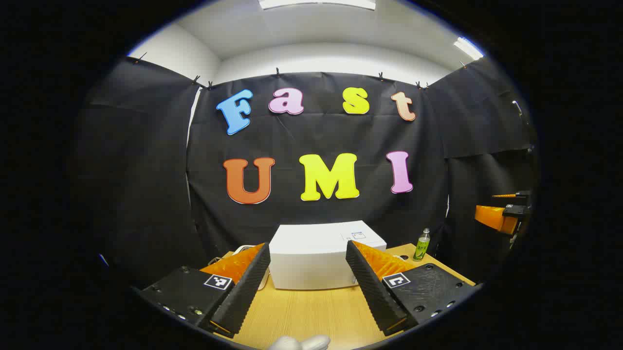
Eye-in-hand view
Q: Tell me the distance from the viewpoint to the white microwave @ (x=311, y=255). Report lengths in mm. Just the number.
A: 403
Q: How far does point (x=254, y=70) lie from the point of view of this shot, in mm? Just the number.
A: 833
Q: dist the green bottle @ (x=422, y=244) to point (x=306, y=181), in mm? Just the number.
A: 698
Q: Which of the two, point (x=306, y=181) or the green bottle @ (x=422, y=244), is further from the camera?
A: point (x=306, y=181)
